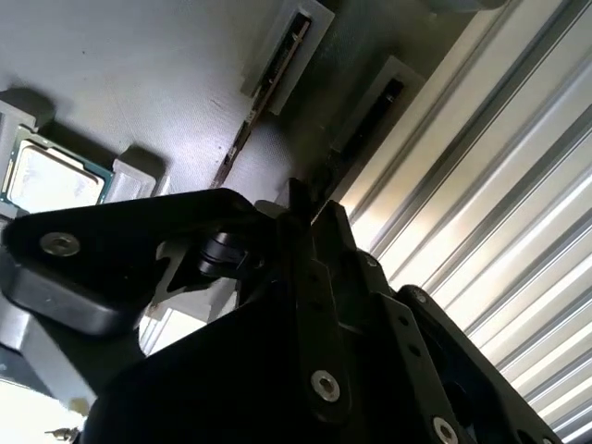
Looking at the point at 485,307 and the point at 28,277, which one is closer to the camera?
the point at 28,277

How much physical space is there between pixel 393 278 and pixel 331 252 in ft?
0.263

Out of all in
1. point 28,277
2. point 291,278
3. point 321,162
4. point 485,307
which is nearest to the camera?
point 28,277

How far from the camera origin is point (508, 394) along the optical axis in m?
0.085

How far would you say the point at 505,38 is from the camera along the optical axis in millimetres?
137

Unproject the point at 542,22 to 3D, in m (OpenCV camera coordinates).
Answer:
(0.092, -0.074, 0.135)

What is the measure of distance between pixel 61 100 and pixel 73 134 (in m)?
0.013

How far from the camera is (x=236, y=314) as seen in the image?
82mm

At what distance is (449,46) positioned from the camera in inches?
5.31

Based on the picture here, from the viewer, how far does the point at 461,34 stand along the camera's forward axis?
13.4cm

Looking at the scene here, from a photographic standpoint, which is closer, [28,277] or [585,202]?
[28,277]

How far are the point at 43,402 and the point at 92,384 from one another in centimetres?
24.0

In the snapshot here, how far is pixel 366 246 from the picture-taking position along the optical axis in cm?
18.2

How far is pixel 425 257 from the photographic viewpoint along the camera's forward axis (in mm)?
185

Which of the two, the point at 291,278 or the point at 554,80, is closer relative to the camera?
the point at 291,278

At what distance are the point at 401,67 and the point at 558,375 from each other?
22.9 centimetres

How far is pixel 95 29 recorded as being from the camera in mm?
129

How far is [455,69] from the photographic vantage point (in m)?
0.142

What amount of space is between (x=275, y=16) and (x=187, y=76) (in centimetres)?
3.9

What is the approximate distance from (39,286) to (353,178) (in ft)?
0.409

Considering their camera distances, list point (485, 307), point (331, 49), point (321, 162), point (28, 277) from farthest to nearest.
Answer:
point (485, 307) → point (321, 162) → point (331, 49) → point (28, 277)

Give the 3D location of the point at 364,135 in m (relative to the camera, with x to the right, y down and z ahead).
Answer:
(0.024, -0.030, 0.126)

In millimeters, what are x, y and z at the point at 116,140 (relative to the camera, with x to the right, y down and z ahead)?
(-73, -33, 148)
